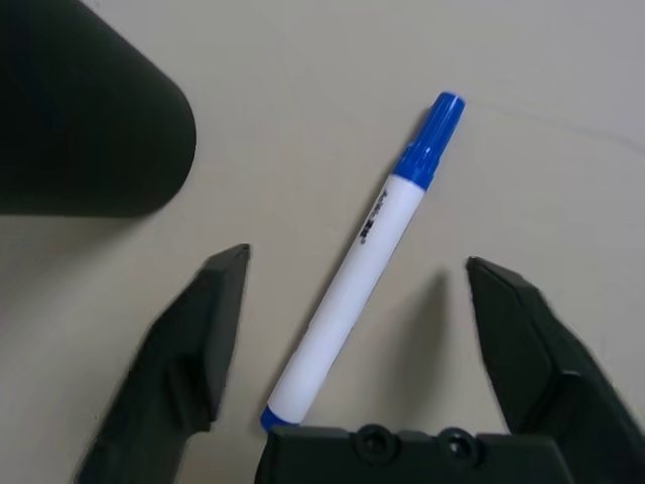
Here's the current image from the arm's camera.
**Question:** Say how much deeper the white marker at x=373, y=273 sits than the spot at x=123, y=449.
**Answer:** About 81 mm

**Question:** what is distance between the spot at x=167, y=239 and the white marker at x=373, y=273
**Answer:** About 86 mm

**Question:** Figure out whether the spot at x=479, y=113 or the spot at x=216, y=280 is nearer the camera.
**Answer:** The spot at x=216, y=280

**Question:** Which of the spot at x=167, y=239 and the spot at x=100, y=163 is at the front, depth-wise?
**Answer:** The spot at x=100, y=163

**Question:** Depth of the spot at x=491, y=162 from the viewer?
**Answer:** About 142 mm

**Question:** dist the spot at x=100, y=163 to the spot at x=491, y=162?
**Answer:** About 128 mm

